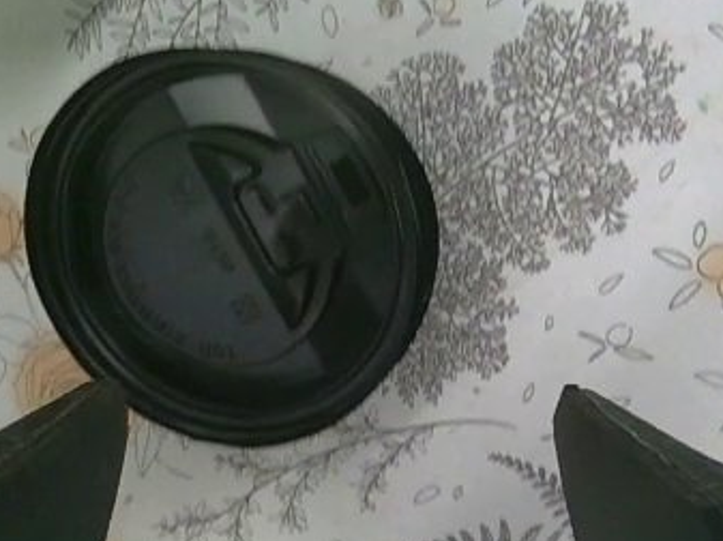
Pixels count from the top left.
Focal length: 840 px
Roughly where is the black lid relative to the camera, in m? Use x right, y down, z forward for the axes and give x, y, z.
[-0.027, -0.014, 0.198]
